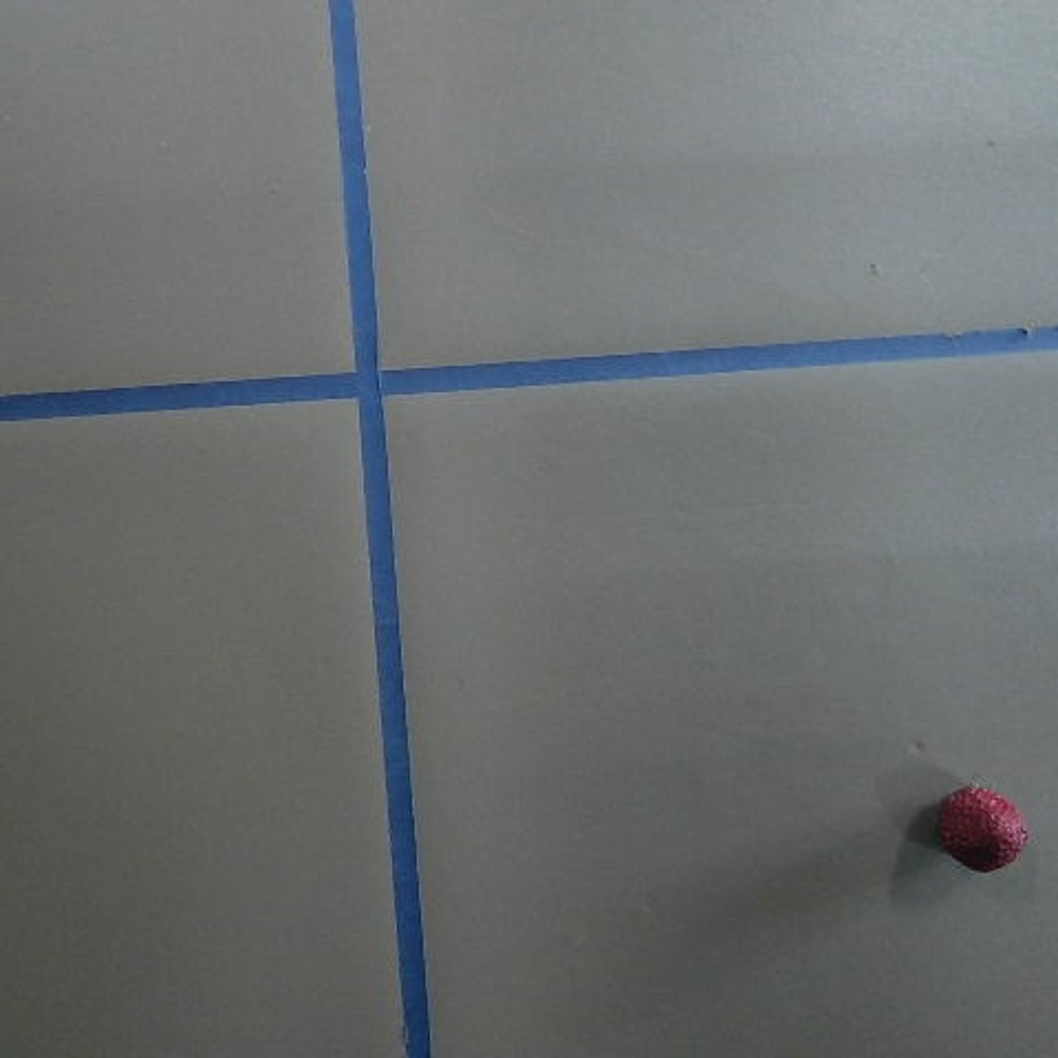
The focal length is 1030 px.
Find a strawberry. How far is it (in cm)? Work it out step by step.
Pixel: (981, 825)
Edge pixels: (958, 861), (1001, 797)
Span in pixels = sqrt((1001 - 958)^2 + (861 - 797)^2) = 77 px
Actual span ≈ 2.9 cm
Depth = focal length * actual span / span in pixels = 1030 * 2.9 / 77 = 38.8 cm
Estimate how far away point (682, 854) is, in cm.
40.0
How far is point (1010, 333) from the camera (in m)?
0.411
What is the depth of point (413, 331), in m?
0.402
